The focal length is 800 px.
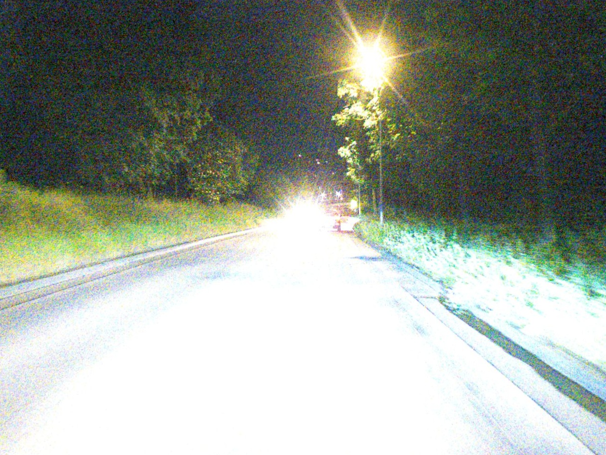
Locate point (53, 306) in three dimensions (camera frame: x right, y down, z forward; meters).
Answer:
(-3.93, 1.18, 12.80)

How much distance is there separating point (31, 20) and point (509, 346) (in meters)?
30.1

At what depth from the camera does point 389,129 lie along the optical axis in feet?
121

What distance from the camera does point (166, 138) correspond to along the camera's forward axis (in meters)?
34.6

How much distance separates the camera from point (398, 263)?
2211 cm

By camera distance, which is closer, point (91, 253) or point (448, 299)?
point (448, 299)

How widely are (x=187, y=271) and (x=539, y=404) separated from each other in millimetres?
14206

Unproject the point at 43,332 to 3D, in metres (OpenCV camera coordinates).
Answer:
(-3.20, 1.23, 10.02)

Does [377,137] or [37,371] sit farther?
[377,137]

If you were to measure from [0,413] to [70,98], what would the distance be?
26.2 m

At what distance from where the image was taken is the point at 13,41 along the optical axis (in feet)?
113

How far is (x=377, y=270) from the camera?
20.3 m

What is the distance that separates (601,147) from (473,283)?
57.8 feet

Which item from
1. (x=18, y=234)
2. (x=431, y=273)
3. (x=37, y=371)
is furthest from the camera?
(x=431, y=273)

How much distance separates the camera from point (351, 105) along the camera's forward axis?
44116 mm

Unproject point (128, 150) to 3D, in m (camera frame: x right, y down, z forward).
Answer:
(-6.97, -2.92, 32.23)

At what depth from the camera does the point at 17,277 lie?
14.7m

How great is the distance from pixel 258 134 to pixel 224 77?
949 inches

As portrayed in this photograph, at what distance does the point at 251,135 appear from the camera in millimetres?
62118

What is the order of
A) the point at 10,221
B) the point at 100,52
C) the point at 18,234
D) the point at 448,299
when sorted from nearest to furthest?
the point at 448,299
the point at 18,234
the point at 10,221
the point at 100,52

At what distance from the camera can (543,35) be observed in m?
16.2

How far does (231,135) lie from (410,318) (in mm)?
45181

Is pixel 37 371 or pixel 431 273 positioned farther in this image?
pixel 431 273
